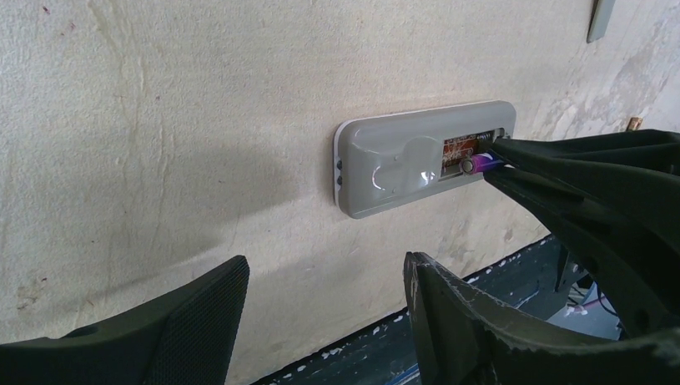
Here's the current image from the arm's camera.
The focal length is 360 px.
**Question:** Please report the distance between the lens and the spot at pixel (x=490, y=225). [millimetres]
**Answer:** That's 289 millimetres.

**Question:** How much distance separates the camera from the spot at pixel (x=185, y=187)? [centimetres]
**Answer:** About 14.4 centimetres from the camera.

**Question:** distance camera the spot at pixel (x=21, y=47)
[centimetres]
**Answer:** Estimated at 10.6 centimetres.

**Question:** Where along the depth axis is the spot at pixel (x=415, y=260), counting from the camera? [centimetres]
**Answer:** Estimated at 13.9 centimetres.

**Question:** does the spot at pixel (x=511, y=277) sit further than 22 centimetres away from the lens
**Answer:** Yes

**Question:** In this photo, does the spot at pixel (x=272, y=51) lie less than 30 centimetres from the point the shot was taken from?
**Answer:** Yes

